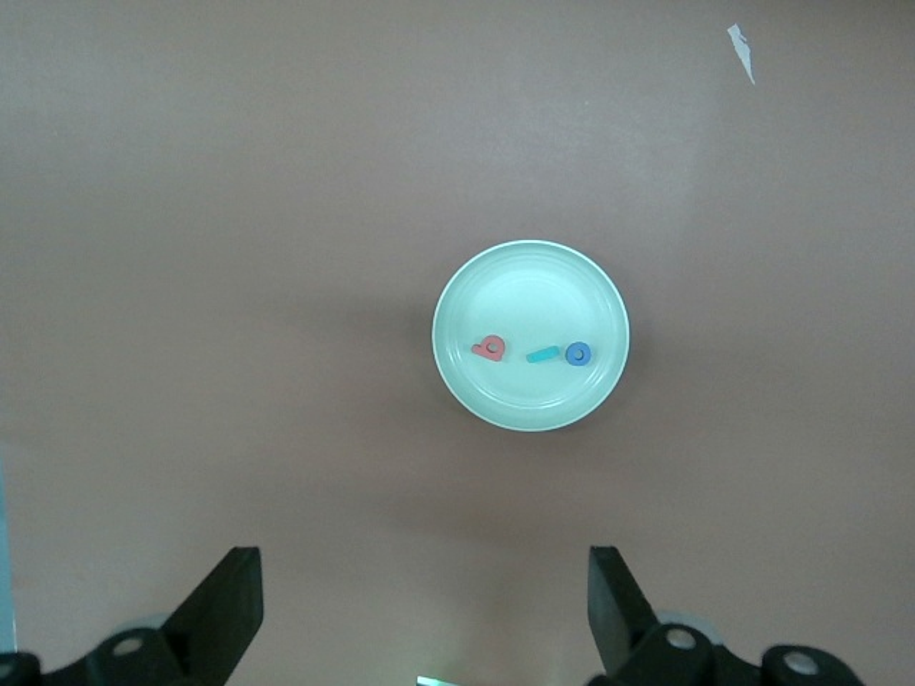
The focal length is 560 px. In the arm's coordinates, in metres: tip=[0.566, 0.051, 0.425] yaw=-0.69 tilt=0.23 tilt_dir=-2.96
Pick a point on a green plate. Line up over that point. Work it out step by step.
Green plate: at (529, 399)
Spot straight below the gripper: (512, 302)
Gap right in the picture: about 0.018 m
Gap up in the picture: about -0.104 m
Picture right, in the arm's axes = (cos(yaw), sin(yaw)) = (cos(-0.69), sin(-0.69)) = (0.771, -0.637)
Picture up, in the arm's axes = (-sin(yaw), cos(yaw)) = (0.637, 0.771)
Move = gap right * picture right + gap up * picture up = 0.018 * (0.771, -0.637) + (-0.104) * (0.637, 0.771) = (-0.052, -0.092) m
Target = tip + move = (0.566, 0.051) + (-0.052, -0.092) = (0.514, -0.041) m
Length of the move = sqrt((-0.052)^2 + (-0.092)^2) = 0.106 m
Lined up before the move (within 0.02 m)? 0.106 >= 0.02, so no
